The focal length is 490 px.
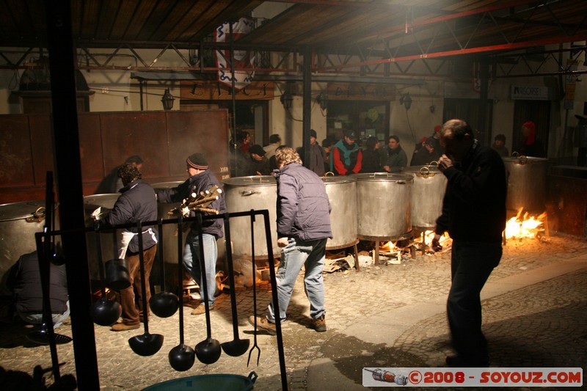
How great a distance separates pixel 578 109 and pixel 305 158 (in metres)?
18.4

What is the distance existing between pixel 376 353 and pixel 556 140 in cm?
2153

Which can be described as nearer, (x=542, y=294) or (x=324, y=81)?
(x=542, y=294)

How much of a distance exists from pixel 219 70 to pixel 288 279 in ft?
23.9

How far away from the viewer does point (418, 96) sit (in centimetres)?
1798

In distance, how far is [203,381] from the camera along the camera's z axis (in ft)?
10.6

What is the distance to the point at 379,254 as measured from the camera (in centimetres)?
852

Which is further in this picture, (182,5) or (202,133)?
(202,133)

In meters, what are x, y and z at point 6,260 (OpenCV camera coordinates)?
(-3.26, 0.73, 5.55)

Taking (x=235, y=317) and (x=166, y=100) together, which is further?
(x=166, y=100)

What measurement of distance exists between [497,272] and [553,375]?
3648 millimetres

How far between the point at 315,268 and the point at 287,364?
1154 millimetres

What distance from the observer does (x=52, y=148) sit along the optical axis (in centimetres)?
891

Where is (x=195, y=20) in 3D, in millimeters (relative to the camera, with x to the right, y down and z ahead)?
(-1710, -3049, 8539)

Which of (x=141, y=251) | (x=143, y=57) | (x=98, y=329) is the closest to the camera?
(x=141, y=251)

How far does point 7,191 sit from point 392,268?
22.6 ft

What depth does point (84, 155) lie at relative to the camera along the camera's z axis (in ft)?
29.8

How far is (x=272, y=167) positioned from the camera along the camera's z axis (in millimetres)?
10336

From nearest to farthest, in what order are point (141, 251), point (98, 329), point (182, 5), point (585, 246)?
point (141, 251), point (98, 329), point (182, 5), point (585, 246)

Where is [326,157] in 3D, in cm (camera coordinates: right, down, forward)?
(94, -107, 1373)

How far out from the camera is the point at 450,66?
18266 millimetres

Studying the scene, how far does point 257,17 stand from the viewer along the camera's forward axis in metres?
15.0

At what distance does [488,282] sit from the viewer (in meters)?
7.11
